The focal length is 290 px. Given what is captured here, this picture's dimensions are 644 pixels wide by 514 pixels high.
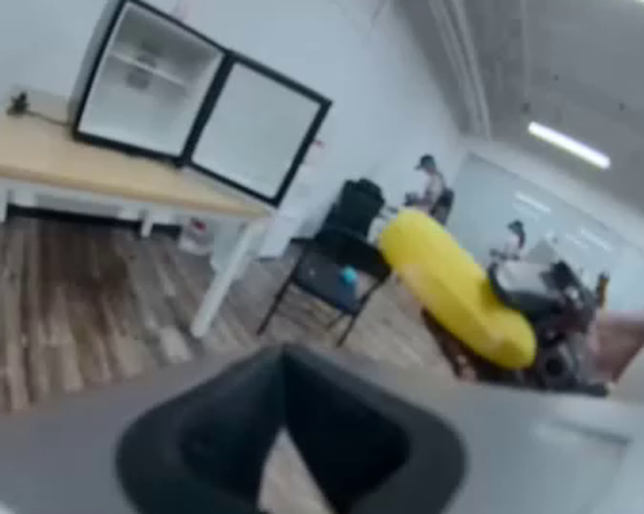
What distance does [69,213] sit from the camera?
1.59m

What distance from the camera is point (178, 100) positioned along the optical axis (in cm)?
108.0

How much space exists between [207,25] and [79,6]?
3.126ft

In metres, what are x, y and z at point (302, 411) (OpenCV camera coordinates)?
(-0.006, 0.058, 0.104)

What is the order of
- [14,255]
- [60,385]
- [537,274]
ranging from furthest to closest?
[14,255]
[60,385]
[537,274]

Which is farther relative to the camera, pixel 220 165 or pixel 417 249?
pixel 220 165

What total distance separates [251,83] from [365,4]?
8.987 ft

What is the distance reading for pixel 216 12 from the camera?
160.4 centimetres

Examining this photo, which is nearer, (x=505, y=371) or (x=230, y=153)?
(x=505, y=371)

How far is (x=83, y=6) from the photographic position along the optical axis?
37.13 inches

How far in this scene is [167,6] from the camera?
1286 mm

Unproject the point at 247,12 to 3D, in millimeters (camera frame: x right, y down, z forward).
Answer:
(-561, -1986, 1768)

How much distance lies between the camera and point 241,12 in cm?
173.7

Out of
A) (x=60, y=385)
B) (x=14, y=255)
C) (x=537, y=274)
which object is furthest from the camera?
(x=14, y=255)

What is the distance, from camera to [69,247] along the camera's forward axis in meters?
1.45

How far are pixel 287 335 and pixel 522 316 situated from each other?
1920 millimetres

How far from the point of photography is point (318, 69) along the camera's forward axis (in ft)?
8.58

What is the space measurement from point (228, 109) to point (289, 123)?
284 mm

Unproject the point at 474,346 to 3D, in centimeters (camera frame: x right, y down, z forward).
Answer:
(11.3, 6.9, 20.8)

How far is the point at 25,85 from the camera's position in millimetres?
963

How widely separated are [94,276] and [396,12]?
4.37m

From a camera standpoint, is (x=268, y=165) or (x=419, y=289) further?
(x=268, y=165)

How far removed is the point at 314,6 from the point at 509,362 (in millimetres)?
3182
